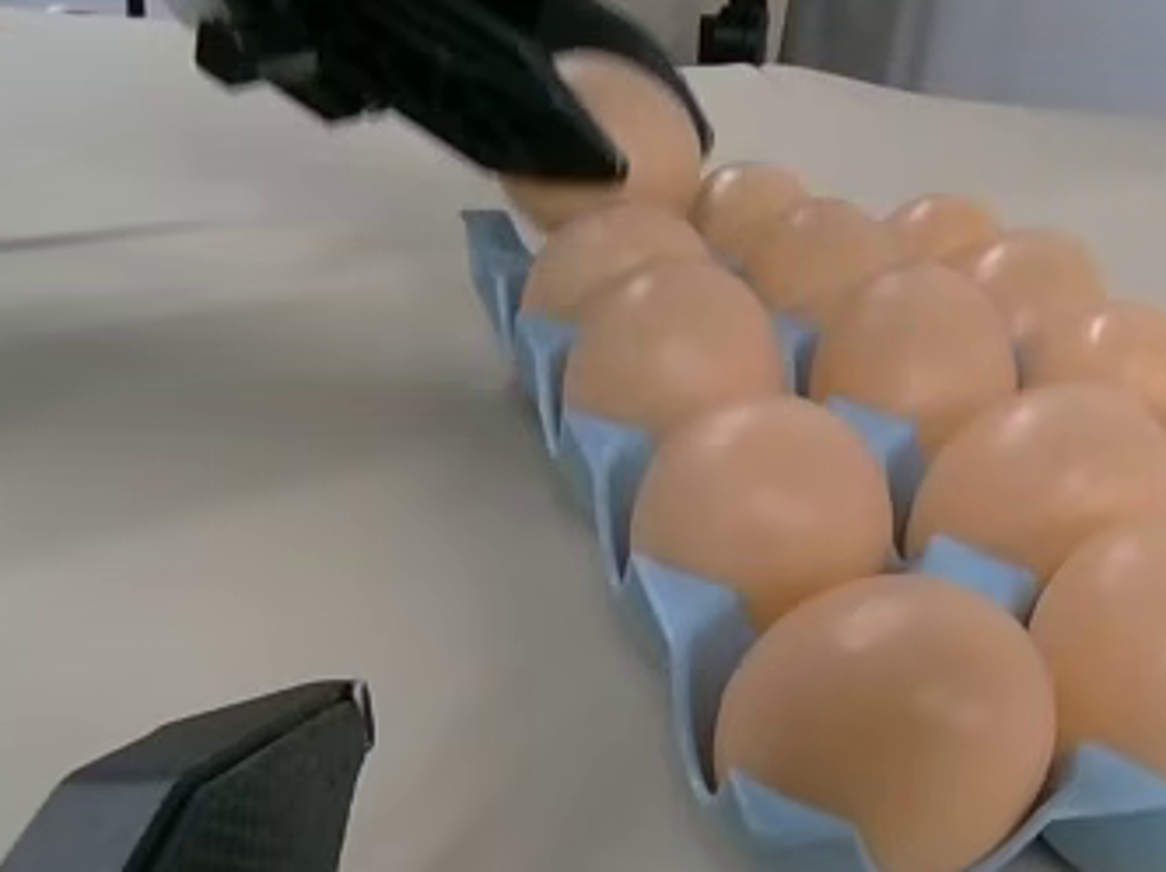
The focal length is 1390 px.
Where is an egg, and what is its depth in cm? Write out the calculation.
Pixel: (887, 709)
Edges: (765, 639), (1038, 796)
Size in the image = √((1038 − 765)² + (796 − 639)²) = 315 px
True size ≈ 3.9 cm
Depth = focal length × true size ÷ size in the image = 1390 × 3.9 ÷ 315 = 17.2 cm
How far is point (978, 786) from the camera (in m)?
0.16
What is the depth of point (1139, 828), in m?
0.18
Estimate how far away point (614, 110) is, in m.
0.30
